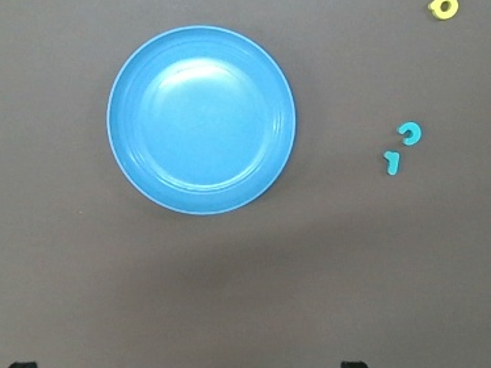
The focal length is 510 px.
What's the minimum gripper opening that fits around the blue plate at pixel 200,103?
19.7 cm
What's the range from the camera to the blue plate at pixel 200,103?
54.8 cm
